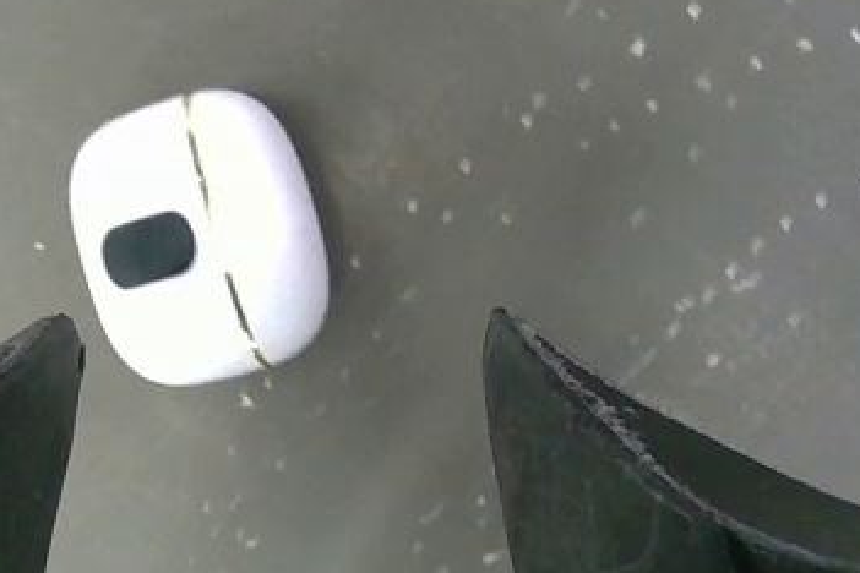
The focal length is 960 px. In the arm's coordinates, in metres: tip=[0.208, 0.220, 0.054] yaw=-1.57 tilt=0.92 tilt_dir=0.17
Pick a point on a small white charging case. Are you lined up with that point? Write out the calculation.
Small white charging case: at (194, 219)
Going straight down, the gripper lands at: (314, 324)
Offset right in the image ≈ -0.020 m
Offset up in the image ≈ 0.019 m
Image right, in the arm's axes = (cos(yaw), sin(yaw)) = (cos(-1.57), sin(-1.57)) = (0.001, -1.000)
Image up, in the arm's axes = (-sin(yaw), cos(yaw)) = (1.000, 0.001)
Move = offset right × image right + offset up × image up = -0.020 × (0.001, -1.000) + 0.019 × (1.000, 0.001) = (0.019, 0.020) m
New position = tip + move = (0.208, 0.220) + (0.019, 0.020) = (0.227, 0.240) m
Distance to move = √(0.019² + 0.020²) = 0.028 m
Lined up (within 0.02 m)? 0.028 ≥ 0.02, so no
